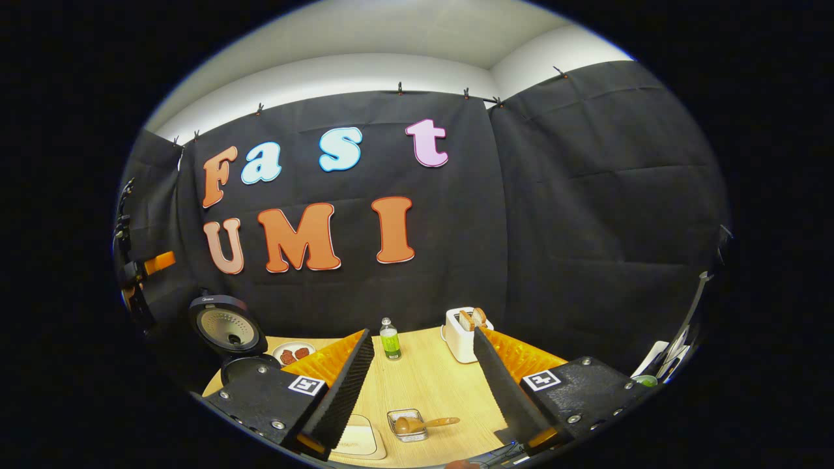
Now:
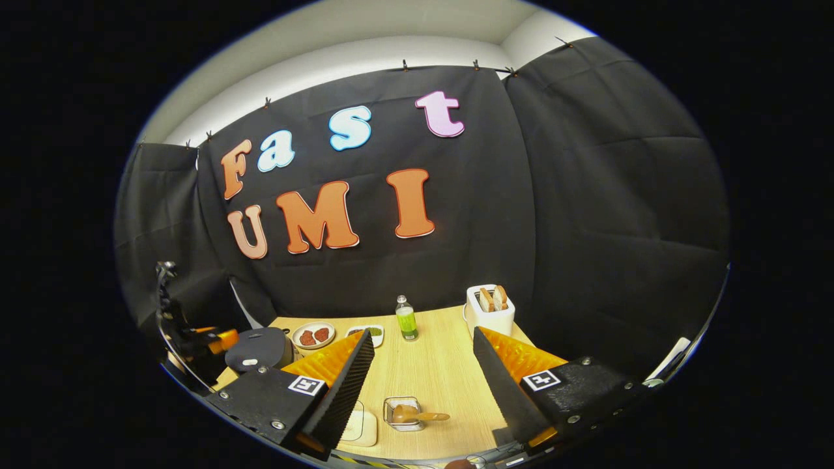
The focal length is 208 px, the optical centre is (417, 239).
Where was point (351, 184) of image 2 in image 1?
[336, 207]
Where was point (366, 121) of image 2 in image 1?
[356, 144]
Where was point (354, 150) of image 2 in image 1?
[342, 173]
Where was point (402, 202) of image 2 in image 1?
[385, 229]
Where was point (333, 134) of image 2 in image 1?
[323, 153]
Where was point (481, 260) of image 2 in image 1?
[457, 286]
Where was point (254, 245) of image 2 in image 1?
[229, 259]
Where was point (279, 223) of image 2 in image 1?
[259, 239]
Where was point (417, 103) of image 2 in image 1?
[407, 130]
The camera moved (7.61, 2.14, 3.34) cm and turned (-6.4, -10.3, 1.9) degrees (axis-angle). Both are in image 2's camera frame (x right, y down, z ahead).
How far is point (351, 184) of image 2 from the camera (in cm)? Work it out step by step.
Same point in image 1: (336, 207)
Lens distortion: too large to triangulate
Depth ≈ 78.8 cm
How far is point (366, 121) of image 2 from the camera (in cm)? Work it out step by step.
Same point in image 1: (356, 144)
Lens distortion: too large to triangulate
Depth ≈ 73.4 cm
